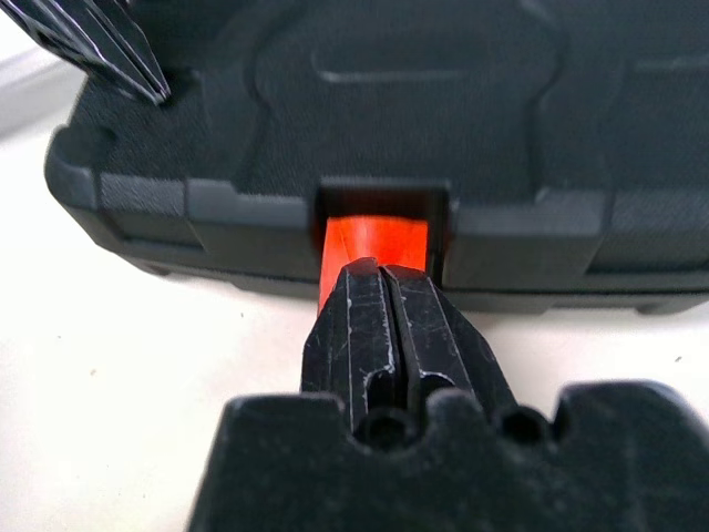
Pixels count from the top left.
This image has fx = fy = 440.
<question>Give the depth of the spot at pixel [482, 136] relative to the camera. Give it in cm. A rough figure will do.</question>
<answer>The camera is 12 centimeters from the spot at pixel [482, 136].</answer>
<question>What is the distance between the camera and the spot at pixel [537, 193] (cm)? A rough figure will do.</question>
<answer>Looks like 11 centimeters.</answer>
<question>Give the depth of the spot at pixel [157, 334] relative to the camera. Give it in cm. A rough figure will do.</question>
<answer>16 centimeters or so.</answer>
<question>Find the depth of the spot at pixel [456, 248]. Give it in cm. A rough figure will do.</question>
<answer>It's 11 centimeters away.</answer>
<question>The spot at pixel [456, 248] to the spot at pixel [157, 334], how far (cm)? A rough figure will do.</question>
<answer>Close to 11 centimeters.</answer>
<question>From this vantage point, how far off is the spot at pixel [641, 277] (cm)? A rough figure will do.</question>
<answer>Approximately 12 centimeters.</answer>
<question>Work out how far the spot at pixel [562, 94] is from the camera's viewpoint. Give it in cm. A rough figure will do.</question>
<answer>It's about 12 centimeters away.</answer>
